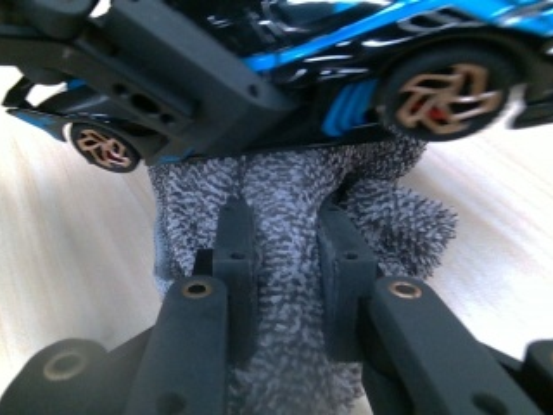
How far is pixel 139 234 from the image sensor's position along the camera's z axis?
0.169 meters

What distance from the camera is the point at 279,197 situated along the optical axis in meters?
0.089

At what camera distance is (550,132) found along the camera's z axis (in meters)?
0.152

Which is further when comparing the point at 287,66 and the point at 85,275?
the point at 85,275

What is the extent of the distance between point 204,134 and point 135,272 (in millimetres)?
105

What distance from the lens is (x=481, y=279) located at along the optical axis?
13.3 centimetres

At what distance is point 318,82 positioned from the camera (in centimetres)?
7.3

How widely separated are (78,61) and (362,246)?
63 millimetres

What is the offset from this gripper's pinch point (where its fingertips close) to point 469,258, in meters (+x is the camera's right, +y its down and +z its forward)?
(0.068, 0.011, 0.024)

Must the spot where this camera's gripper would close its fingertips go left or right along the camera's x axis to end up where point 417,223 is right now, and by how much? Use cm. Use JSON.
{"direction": "right", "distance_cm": 3.8}

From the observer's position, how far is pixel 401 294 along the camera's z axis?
0.072 metres

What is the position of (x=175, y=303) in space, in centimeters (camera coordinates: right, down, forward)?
(-1.7, 1.6, 6.2)

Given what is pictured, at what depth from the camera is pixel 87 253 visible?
0.169m

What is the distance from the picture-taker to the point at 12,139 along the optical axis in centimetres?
21.9

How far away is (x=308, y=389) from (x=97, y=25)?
7.8 centimetres

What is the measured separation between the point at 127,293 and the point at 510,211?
152 millimetres

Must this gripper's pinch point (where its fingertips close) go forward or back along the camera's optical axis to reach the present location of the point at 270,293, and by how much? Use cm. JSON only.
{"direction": "back", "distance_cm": 3.3}

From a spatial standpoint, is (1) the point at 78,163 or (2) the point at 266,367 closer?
(2) the point at 266,367

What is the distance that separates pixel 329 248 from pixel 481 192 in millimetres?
96

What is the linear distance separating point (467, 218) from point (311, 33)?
0.329 ft

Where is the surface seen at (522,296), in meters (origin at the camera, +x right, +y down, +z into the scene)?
(0.079, 0.029, 0.128)

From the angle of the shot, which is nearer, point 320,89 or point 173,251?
point 320,89

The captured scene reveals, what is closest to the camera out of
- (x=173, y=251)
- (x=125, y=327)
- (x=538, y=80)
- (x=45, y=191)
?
(x=538, y=80)

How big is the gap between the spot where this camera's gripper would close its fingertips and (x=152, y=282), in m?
0.072

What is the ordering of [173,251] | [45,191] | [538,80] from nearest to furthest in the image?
[538,80]
[173,251]
[45,191]

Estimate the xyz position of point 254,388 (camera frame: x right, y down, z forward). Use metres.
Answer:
(-0.004, 0.036, 0.074)

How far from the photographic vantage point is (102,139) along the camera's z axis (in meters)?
0.101
